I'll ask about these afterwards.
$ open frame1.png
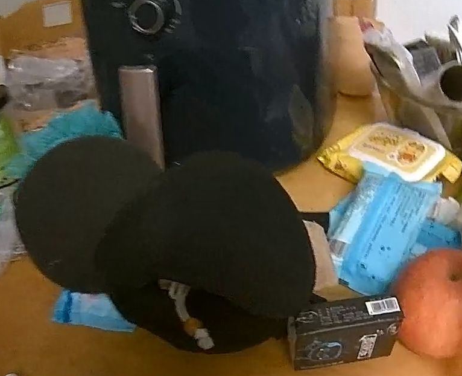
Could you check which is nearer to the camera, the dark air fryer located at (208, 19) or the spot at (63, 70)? the dark air fryer located at (208, 19)
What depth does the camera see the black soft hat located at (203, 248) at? about 10.1 inches
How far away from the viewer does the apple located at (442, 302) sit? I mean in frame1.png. about 10.1 inches
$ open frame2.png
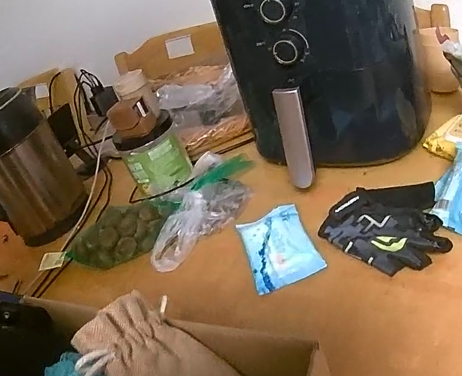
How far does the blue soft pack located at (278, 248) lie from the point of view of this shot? about 19.4 inches
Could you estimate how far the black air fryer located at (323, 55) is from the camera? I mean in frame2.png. about 19.8 inches
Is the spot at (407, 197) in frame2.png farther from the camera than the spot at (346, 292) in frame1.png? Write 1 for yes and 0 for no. 1
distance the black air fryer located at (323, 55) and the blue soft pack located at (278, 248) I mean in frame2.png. about 9.0 inches
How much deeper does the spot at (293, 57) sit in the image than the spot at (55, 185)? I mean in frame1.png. about 2.5 inches
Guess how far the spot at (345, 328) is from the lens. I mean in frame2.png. about 15.6 inches
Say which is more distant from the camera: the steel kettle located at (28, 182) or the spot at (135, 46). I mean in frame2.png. the spot at (135, 46)
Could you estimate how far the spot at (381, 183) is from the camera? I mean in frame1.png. about 14.8 inches
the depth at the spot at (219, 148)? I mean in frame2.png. about 29.8 inches
